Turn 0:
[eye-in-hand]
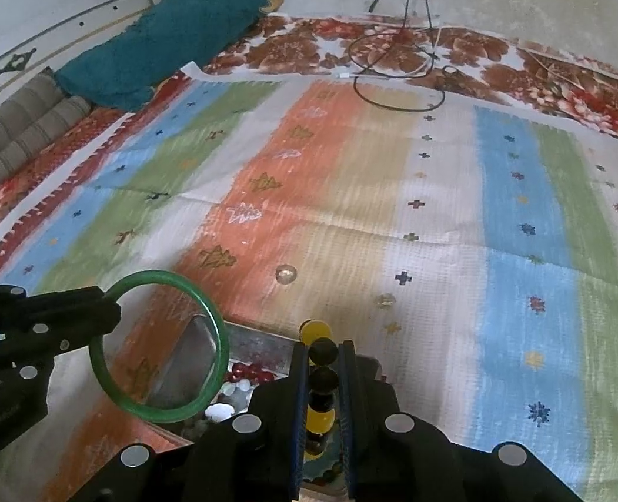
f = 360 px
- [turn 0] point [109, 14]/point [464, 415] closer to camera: point [464, 415]
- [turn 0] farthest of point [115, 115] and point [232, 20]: point [232, 20]
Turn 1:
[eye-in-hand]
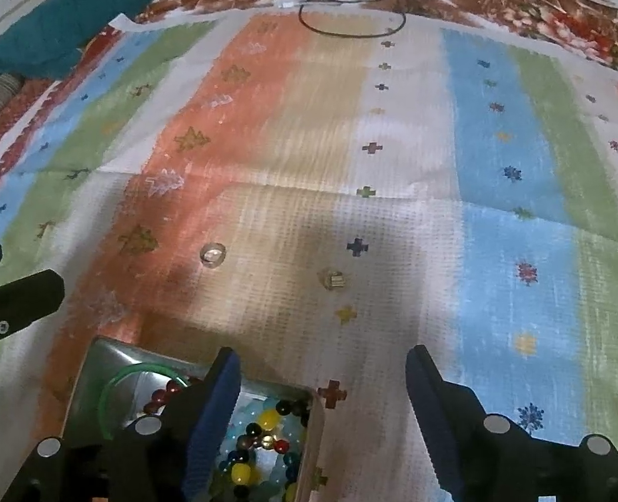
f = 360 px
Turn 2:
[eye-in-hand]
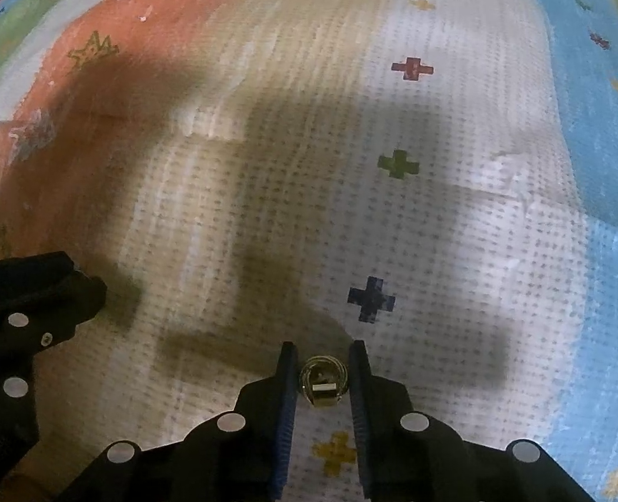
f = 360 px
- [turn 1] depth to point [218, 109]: 388 millimeters
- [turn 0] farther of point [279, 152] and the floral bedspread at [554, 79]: the floral bedspread at [554, 79]
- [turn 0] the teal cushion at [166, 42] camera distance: 737 millimeters
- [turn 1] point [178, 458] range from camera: 68 millimeters
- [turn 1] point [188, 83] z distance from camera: 428 millimeters
